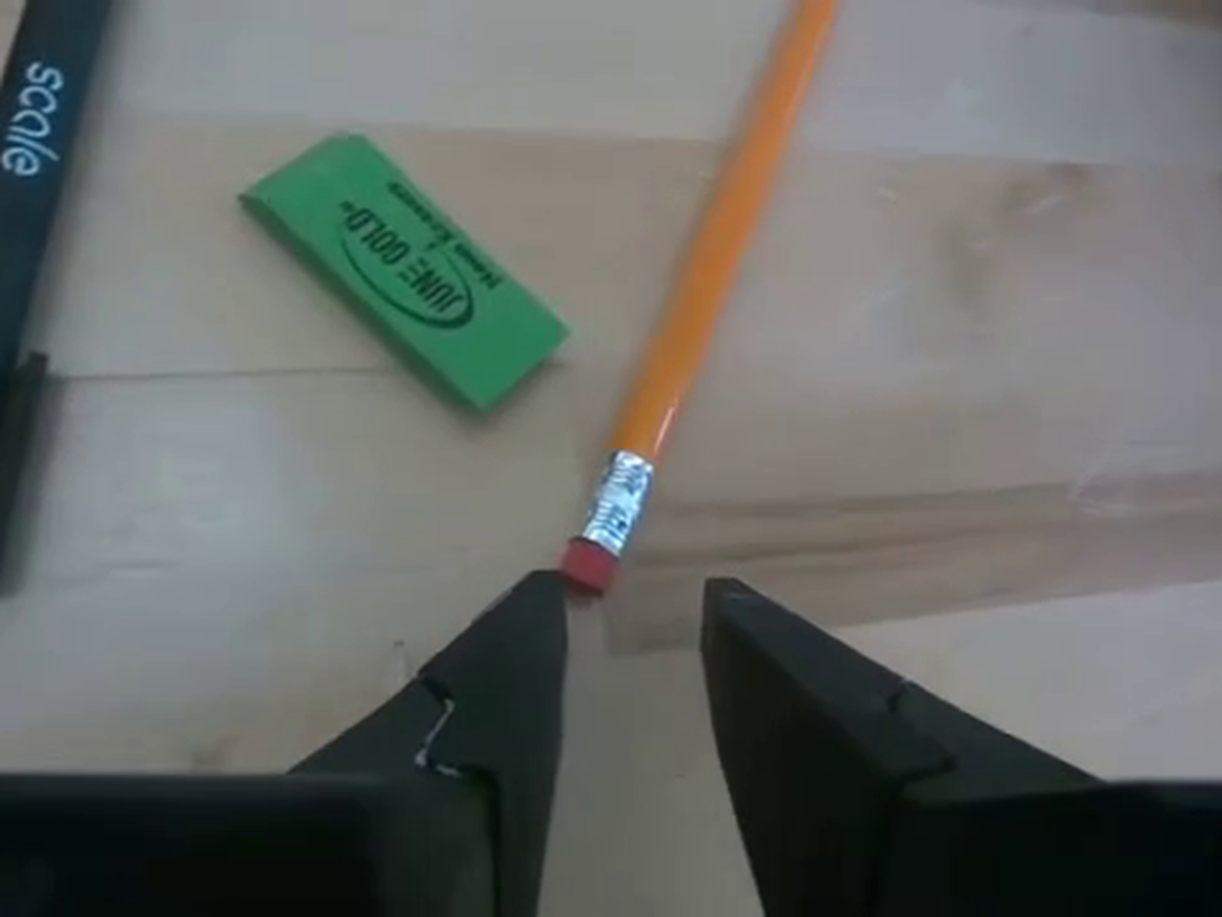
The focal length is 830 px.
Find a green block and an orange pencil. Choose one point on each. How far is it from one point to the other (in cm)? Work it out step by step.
Green block: at (403, 266), depth: about 11.0 cm
Orange pencil: at (719, 243), depth: about 12.7 cm
Offset in the image plane: about 4.6 cm
Depth offset = 12.7 - 11.0 = 1.7 cm
Distance = sqrt(offset in the image plane^2 + depth offset^2) = sqrt(4.6^2 + 1.7^2) = 4.9 cm
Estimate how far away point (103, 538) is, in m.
0.09
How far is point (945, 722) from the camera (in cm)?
6.6
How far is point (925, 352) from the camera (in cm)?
13.2
